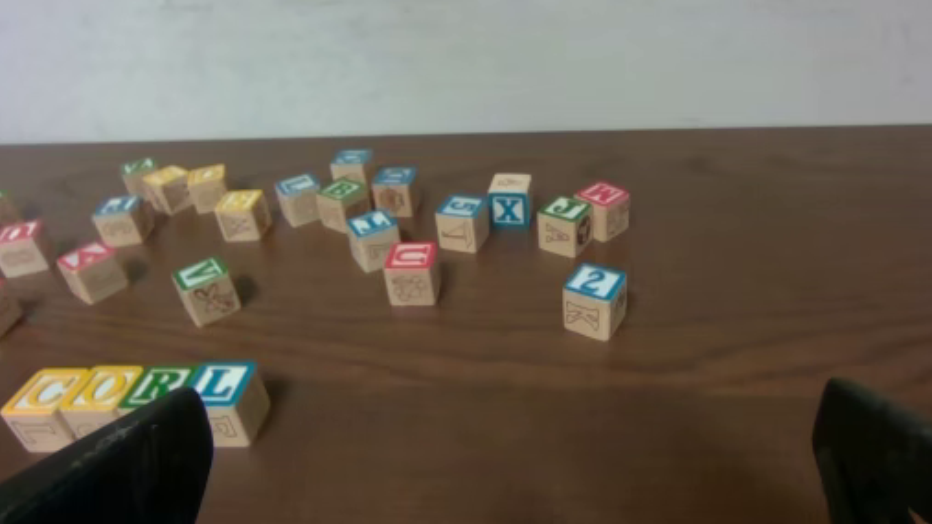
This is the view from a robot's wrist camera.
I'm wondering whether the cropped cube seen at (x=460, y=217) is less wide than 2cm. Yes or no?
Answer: No.
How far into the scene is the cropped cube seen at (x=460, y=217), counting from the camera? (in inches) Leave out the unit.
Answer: 16.7
